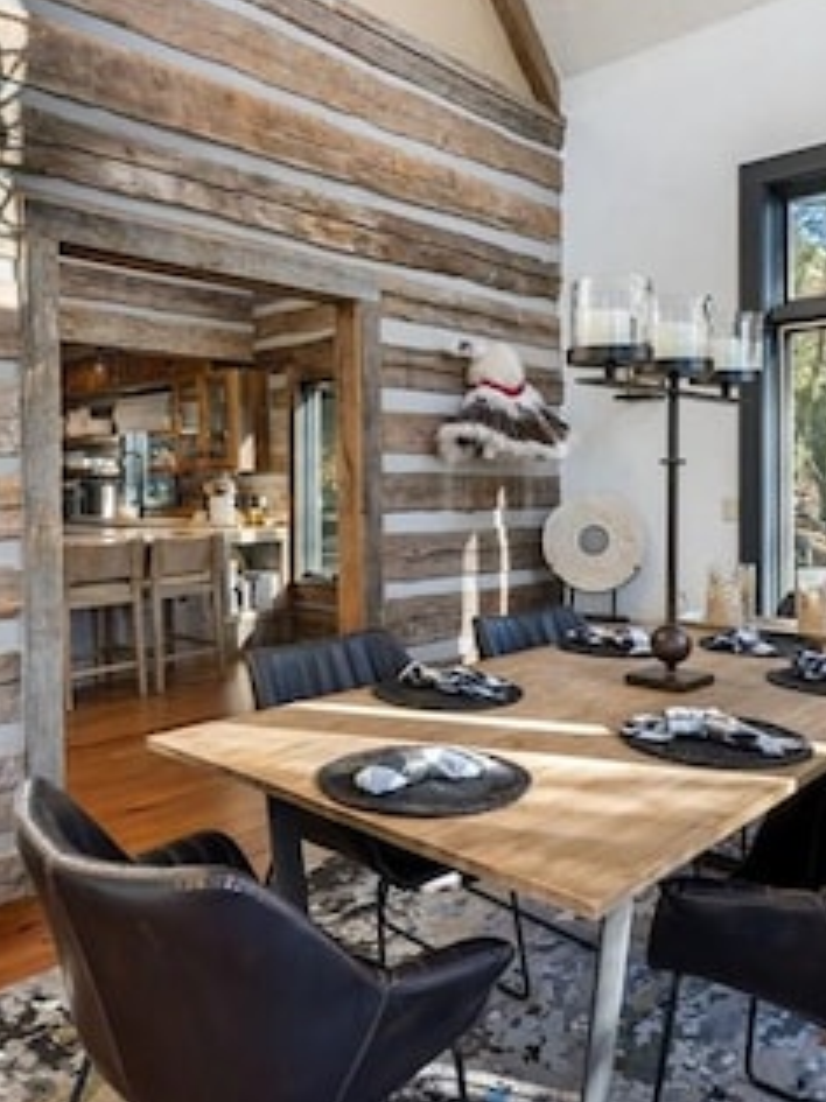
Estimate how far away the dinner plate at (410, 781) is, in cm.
153.3
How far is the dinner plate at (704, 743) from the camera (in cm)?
169.1
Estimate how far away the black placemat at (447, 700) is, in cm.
215.6
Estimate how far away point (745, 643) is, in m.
2.766
